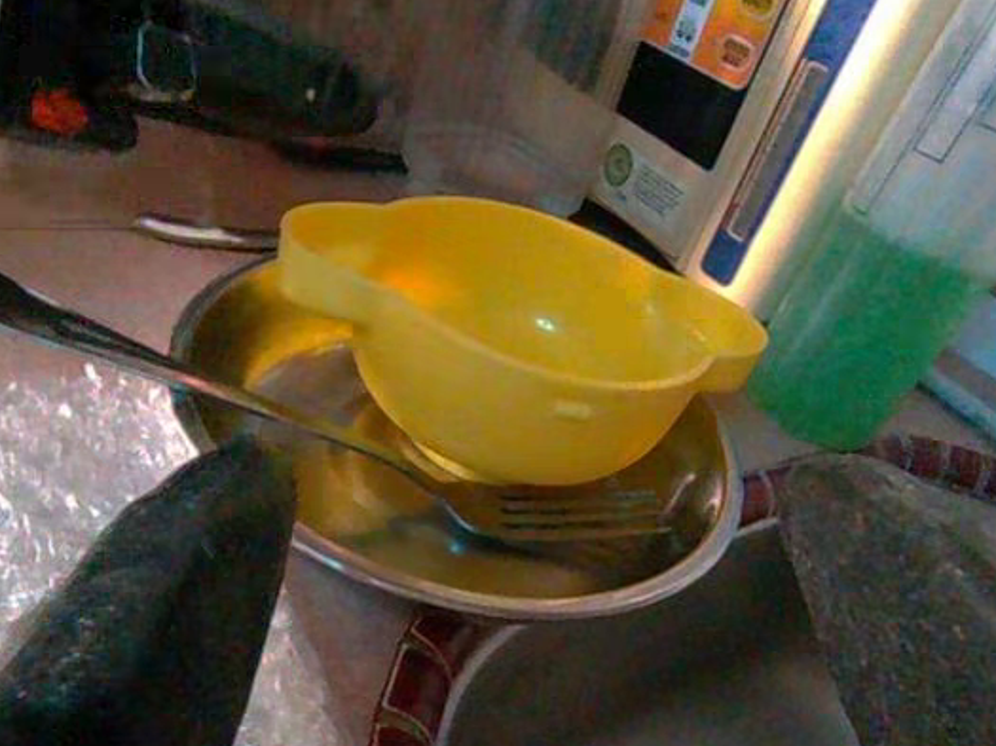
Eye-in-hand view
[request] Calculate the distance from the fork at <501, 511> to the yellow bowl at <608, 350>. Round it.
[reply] 3 inches.
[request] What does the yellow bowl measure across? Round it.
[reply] 5 inches.
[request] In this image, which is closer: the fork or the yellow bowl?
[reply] The fork.
